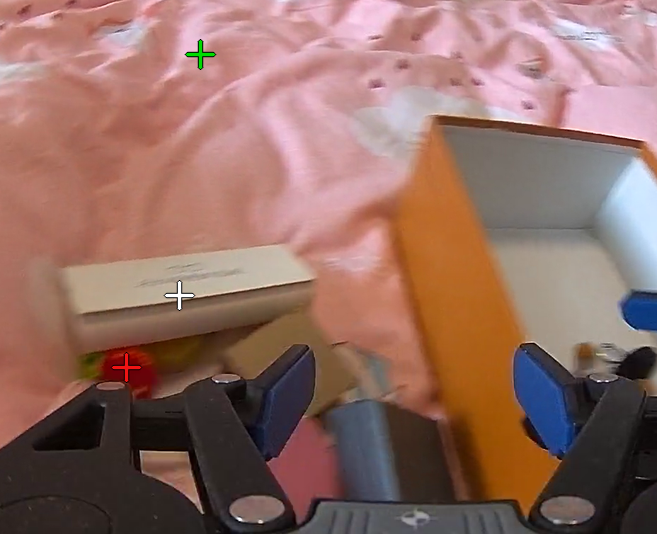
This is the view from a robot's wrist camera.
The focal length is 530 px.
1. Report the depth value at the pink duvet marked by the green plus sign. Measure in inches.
19.9 inches
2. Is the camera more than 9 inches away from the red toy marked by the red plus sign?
yes
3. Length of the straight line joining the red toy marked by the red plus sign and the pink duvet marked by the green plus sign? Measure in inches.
13.9 inches
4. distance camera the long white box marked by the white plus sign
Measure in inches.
11.7 inches
